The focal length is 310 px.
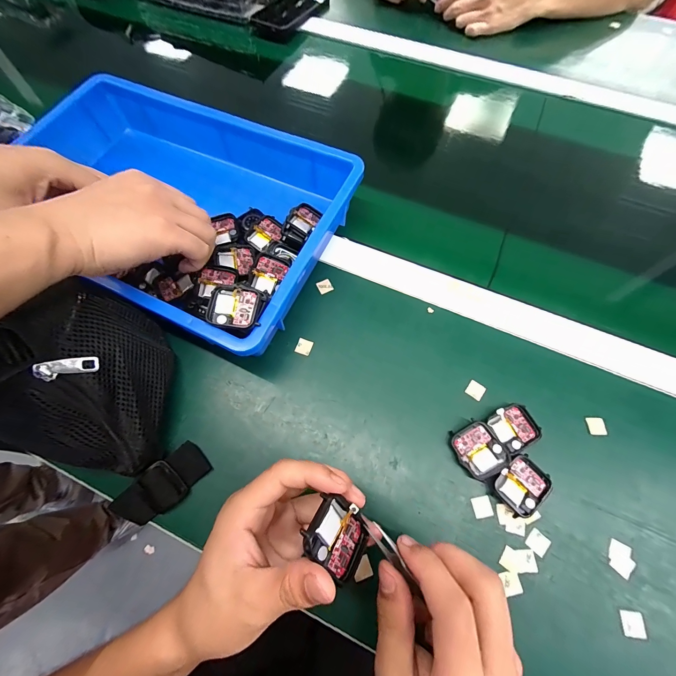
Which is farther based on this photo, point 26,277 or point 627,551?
point 627,551

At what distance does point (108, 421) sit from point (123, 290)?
0.106 meters

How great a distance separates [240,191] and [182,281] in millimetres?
173

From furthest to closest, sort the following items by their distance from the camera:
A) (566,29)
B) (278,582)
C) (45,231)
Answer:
(566,29) → (45,231) → (278,582)

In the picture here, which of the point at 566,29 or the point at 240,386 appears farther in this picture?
the point at 566,29

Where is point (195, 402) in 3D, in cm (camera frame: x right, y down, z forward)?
(-13.9, 6.3, 30.2)

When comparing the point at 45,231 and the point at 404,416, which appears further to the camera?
the point at 404,416

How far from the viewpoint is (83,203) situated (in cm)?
22.3

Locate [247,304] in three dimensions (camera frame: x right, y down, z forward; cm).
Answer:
(-7.7, -2.8, 26.7)

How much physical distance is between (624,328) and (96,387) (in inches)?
40.75

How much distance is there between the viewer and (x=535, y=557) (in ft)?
0.836

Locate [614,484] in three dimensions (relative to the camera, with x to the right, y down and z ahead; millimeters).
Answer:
(245, 130, 276)

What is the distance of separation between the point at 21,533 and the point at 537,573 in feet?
2.477

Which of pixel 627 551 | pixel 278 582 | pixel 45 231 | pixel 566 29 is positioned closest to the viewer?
pixel 278 582

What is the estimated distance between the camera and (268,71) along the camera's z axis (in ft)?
2.161

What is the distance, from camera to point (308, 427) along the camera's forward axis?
0.964ft

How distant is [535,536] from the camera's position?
260 millimetres

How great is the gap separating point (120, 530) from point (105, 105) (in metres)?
0.907

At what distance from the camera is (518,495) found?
26.5cm

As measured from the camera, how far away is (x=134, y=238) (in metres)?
0.231

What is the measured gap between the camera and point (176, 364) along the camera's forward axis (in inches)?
12.28

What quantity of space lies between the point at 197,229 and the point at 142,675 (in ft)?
1.036

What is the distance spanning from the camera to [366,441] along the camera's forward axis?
0.952 feet
